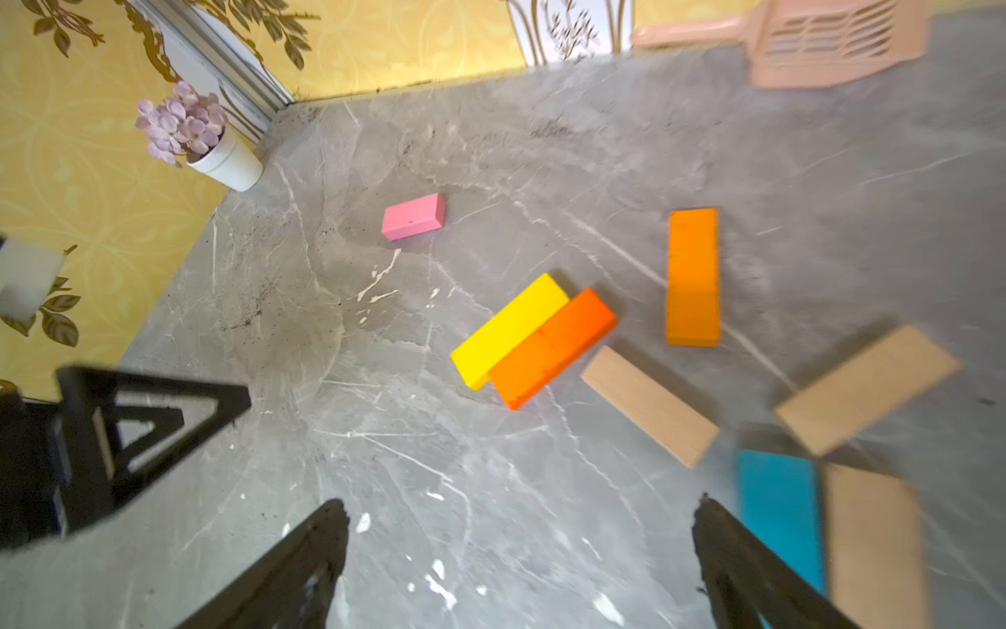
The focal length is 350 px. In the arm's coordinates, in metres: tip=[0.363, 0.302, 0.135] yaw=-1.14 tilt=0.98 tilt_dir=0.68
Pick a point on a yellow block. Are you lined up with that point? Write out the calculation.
Yellow block: at (543, 297)
Spot straight below the gripper: (592, 515)
Offset right in the picture: about -0.018 m
Offset up in the picture: about 0.126 m
Picture right, in the arm's axes = (cos(yaw), sin(yaw)) = (cos(-1.14), sin(-1.14)) = (0.418, -0.909)
Picture up, in the arm's axes = (-sin(yaw), cos(yaw)) = (0.909, 0.418)
Move = offset right * picture right + offset up * picture up = -0.018 * (0.418, -0.909) + 0.126 * (0.909, 0.418) = (0.107, 0.069) m
New position = tip + move = (0.363, 0.302) + (0.107, 0.069) = (0.470, 0.371) m
Distance to move = sqrt(0.107^2 + 0.069^2) = 0.127 m
Lined up (within 0.02 m)? 0.127 >= 0.02, so no
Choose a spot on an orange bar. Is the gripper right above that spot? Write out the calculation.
Orange bar: at (584, 320)
Spot straight below the gripper: (592, 515)
Offset right in the picture: about 0.008 m, ignoring height (the point only appears left of the landing spot because of the viewpoint)
Offset up in the picture: about 0.106 m
Picture right, in the arm's axes = (cos(yaw), sin(yaw)) = (cos(-1.14), sin(-1.14)) = (0.418, -0.909)
Picture up, in the arm's axes = (-sin(yaw), cos(yaw)) = (0.909, 0.418)
Move = offset right * picture right + offset up * picture up = 0.008 * (0.418, -0.909) + 0.106 * (0.909, 0.418) = (0.100, 0.037) m
New position = tip + move = (0.363, 0.302) + (0.100, 0.037) = (0.463, 0.339) m
Distance to move = sqrt(0.100^2 + 0.037^2) = 0.107 m
Lined up (within 0.02 m)? 0.107 >= 0.02, so no
